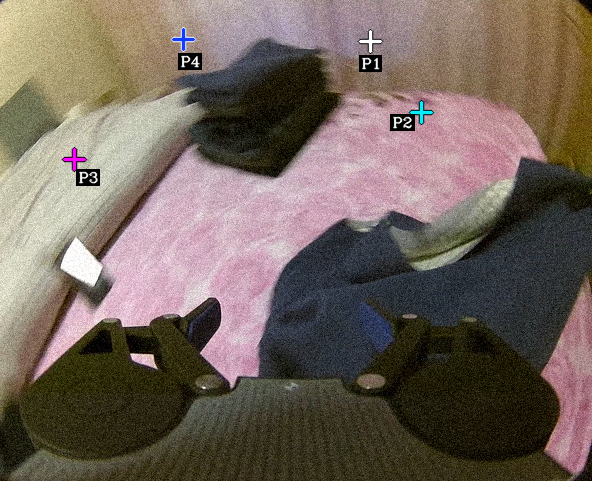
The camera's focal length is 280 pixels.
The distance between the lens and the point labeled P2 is 21.4 in.
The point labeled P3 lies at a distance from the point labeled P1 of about 49.1 in.
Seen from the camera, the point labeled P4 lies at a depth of 43.4 in.
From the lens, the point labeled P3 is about 28.0 in away.
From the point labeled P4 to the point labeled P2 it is 50.7 in.
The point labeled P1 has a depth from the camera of 36.2 in.
